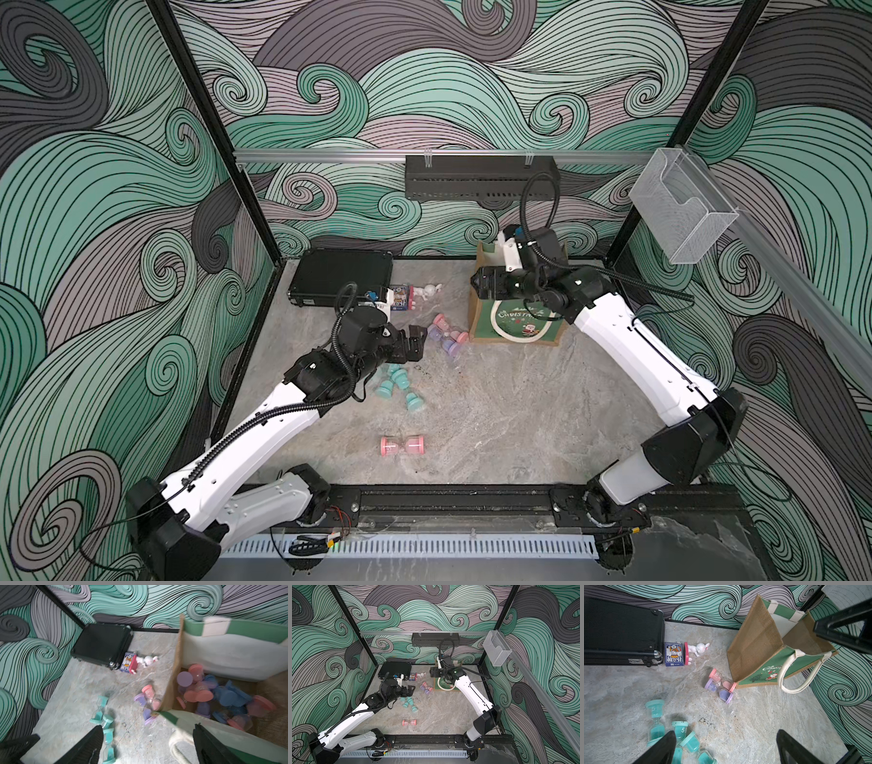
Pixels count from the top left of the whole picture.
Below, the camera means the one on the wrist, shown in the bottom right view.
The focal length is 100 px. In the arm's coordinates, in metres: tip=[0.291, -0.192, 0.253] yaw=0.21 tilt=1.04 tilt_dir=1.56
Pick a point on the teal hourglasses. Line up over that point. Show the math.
Teal hourglasses: pixel (656, 721)
Where the gripper would land: (697, 737)
Offset right in the picture ≈ -0.117 m
Offset up in the picture ≈ 0.036 m
Picture right, in the arm's axes = (cos(yaw), sin(yaw)) = (cos(0.21), sin(0.21)) = (0.978, 0.208)
Picture up, in the arm's axes = (-sin(yaw), cos(yaw)) = (-0.208, 0.978)
Move = offset right × picture right + offset up × picture up = -0.117 × (0.978, 0.208) + 0.036 × (-0.208, 0.978) = (-0.122, 0.011) m
Goal = tip + move = (0.291, -0.192) + (-0.122, 0.011) = (0.169, -0.181) m
Length of the move = √((-0.122)² + 0.011²) = 0.122 m
Lined up to begin with (within 0.02 m)? 0.122 ≥ 0.02, so no
